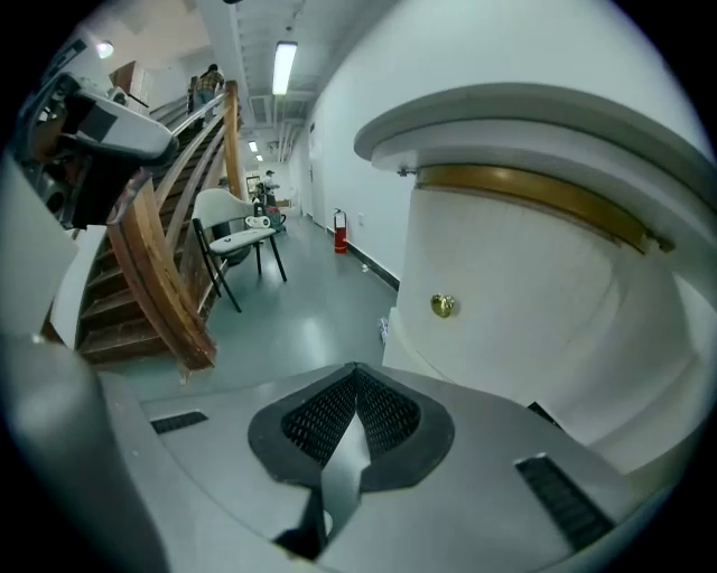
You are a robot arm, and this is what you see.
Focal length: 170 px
1. Locate a chair and estimate the distance from the camera (m). Write 'skip' for anything that's not in the picture.
(236, 241), 0.833 m
